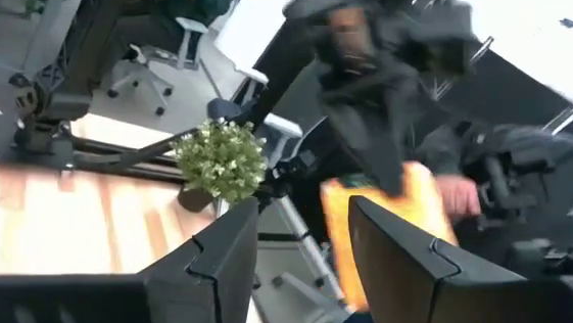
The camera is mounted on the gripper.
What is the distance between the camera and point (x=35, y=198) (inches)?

20.3

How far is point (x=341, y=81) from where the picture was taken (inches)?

9.0

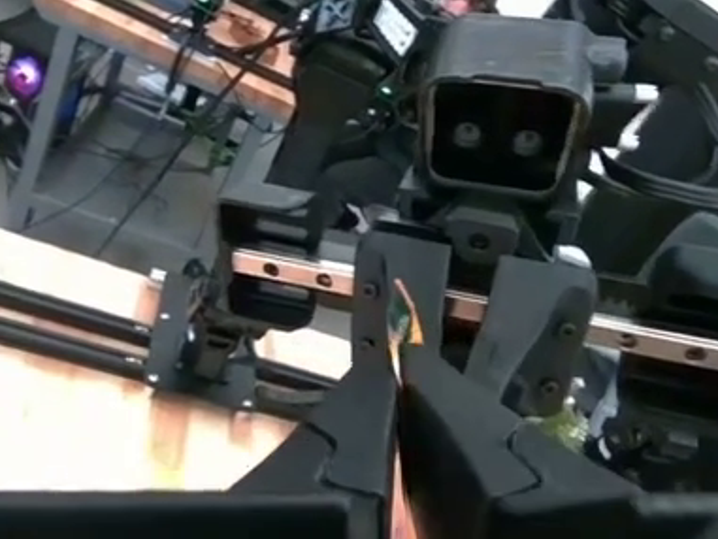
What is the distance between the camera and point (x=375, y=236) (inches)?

7.8

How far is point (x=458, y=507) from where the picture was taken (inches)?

2.7

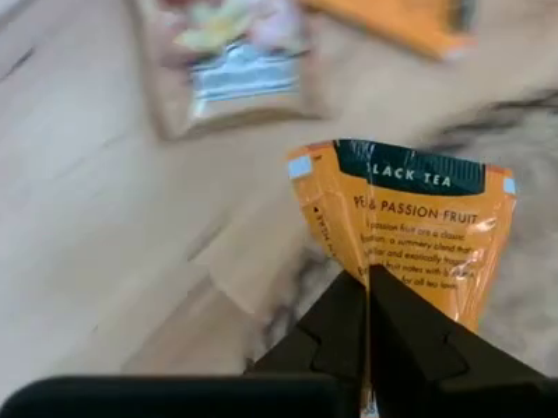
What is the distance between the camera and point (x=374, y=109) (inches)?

6.6

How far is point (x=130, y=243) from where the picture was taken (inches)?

6.1

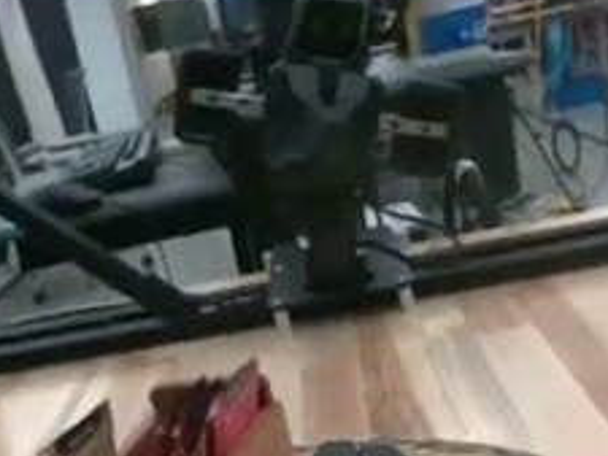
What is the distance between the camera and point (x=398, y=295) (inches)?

29.4

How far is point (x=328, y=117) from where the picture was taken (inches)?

22.1

